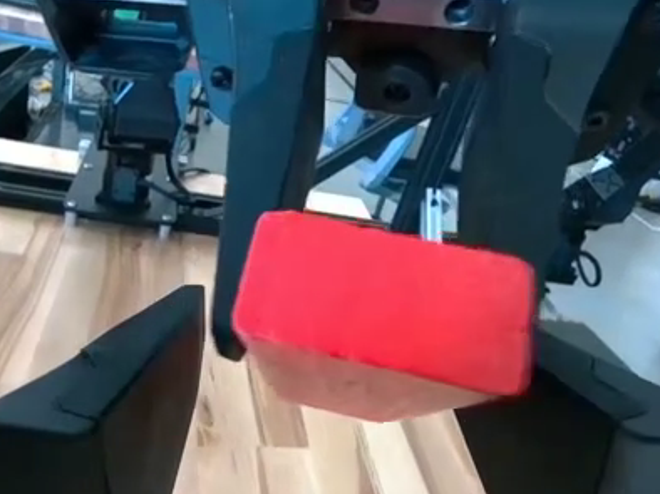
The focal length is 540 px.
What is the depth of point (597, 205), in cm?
71.3
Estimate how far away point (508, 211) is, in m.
0.079
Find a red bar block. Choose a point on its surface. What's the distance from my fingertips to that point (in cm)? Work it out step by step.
Where the fingertips would meet: pixel (330, 314), depth ≈ 11.0 cm
Red bar block: pixel (382, 322), depth ≈ 5.7 cm
Ahead = object depth − fingertip depth = 5.7 − 11.0 = -5.3 cm
Right of the fingertips ≈ 0.1 cm
Down from the fingertips ≈ -0.8 cm
Distance = √(ahead² + right² + down²) = √((-5.3)² + 0.1² + (-0.8)²) = 5.4 cm
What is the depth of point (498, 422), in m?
0.084
